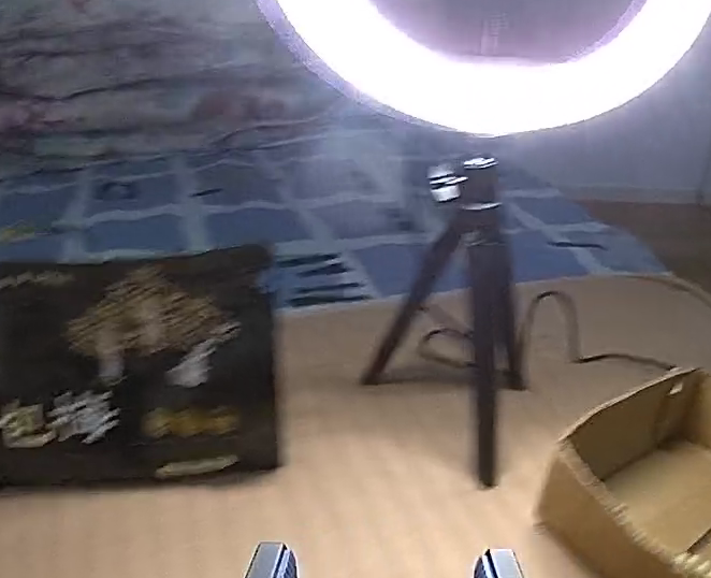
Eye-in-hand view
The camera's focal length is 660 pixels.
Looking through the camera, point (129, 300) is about 36 centimetres away.
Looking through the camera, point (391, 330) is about 48 centimetres away.
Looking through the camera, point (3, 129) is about 94 centimetres away.
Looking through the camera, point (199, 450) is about 39 centimetres away.
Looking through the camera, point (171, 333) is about 37 centimetres away.
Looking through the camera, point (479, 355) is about 41 centimetres away.
